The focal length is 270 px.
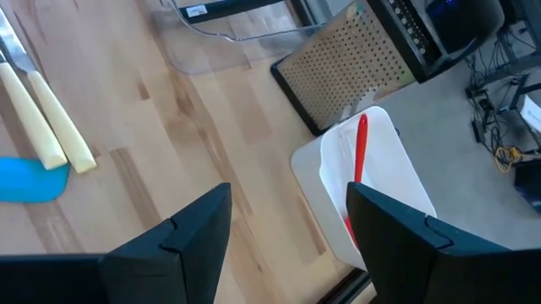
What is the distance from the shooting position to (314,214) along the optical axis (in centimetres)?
38.5

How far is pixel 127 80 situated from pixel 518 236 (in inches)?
117.84

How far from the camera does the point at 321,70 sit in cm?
35.0

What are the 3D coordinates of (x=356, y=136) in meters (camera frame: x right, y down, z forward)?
(0.128, -0.020, 0.407)

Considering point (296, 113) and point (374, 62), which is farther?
point (296, 113)

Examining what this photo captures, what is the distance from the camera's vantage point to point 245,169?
35.5 centimetres

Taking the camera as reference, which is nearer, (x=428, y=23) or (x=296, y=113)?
(x=428, y=23)

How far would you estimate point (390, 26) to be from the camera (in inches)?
10.31

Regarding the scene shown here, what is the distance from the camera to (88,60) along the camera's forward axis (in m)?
0.30

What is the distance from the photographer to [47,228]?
252mm

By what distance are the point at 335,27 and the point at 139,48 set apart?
229 mm

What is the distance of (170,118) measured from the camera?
0.33m

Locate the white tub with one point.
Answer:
[373,183]

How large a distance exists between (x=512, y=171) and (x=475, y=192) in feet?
2.22

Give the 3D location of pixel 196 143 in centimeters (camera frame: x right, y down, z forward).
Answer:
(-8.9, -0.8, 33.3)

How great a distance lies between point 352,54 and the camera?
307mm

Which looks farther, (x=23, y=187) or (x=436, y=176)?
(x=436, y=176)

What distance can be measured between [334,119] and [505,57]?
3.06 metres
